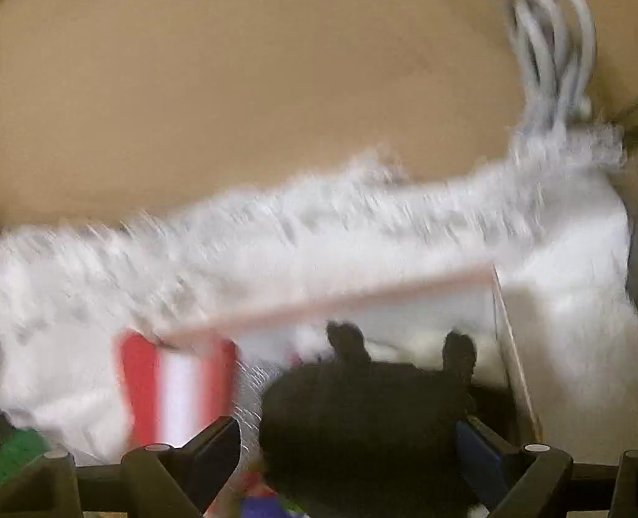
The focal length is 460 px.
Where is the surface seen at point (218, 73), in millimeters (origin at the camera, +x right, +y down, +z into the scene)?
(-61, -113, 259)

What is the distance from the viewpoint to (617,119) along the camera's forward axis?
22.2 centimetres

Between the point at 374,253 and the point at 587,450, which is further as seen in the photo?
the point at 374,253

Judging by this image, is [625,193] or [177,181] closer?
[625,193]

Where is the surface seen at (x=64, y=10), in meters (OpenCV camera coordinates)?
(-0.163, -0.165, 0.232)

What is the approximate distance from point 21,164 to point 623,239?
0.429 meters

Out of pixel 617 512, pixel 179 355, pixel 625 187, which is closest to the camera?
pixel 617 512

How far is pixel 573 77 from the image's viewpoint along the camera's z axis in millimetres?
185

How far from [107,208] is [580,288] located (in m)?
0.331

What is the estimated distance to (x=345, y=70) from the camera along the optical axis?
25.1 cm

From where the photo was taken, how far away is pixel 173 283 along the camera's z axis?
302 mm

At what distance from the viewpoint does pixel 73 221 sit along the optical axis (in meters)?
0.330

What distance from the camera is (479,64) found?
0.775 feet

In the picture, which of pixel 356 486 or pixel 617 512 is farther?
pixel 356 486

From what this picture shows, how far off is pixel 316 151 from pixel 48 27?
20.4cm

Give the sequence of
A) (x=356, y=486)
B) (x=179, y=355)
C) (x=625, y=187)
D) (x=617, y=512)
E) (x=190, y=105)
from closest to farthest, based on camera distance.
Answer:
(x=617, y=512)
(x=356, y=486)
(x=179, y=355)
(x=625, y=187)
(x=190, y=105)

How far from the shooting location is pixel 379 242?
0.285 m

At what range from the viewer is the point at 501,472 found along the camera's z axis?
0.086 metres

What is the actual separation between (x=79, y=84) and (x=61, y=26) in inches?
1.73

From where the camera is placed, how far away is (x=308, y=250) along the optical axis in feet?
0.972

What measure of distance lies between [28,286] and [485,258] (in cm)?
33.1

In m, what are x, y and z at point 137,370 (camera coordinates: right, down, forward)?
(-0.078, 0.046, 0.182)

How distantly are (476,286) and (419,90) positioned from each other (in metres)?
0.119
